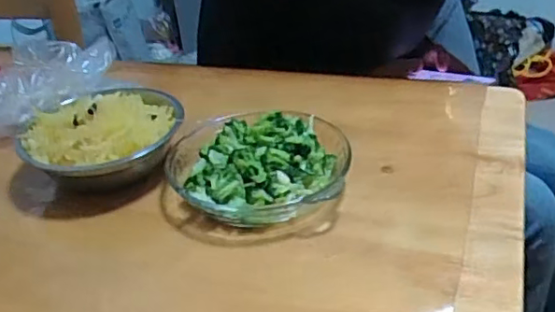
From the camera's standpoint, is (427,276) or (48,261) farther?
(48,261)

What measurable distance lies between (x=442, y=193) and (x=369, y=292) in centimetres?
16.7

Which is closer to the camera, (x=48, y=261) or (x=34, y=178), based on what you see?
(x=48, y=261)

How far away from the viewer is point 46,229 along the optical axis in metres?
0.615

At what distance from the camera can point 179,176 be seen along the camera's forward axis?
640 mm

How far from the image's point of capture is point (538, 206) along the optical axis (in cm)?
89.7

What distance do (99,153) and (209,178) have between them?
0.133m

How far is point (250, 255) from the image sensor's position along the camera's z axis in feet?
1.801

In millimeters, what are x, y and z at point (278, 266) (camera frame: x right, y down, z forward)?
(1, 100, 533)

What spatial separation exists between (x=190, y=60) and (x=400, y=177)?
1765 mm

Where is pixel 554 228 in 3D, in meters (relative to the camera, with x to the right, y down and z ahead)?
(0.422, 0.111, 0.914)

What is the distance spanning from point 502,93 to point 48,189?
22.91 inches

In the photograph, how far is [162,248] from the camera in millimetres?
561

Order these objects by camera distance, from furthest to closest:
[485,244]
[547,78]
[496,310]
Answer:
[547,78] → [485,244] → [496,310]

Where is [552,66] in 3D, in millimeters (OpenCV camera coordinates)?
(1168, -378, 2556)

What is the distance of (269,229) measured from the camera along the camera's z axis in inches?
22.68

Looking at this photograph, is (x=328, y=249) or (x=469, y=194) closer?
(x=328, y=249)

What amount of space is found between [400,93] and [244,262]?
14.79 inches

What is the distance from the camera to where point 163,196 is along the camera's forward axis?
0.638 meters

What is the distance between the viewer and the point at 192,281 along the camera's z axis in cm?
51.9

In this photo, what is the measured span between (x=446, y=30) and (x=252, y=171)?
3.019 feet

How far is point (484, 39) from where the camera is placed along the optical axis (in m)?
2.067

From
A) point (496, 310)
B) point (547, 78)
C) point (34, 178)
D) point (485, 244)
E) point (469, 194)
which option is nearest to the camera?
point (496, 310)
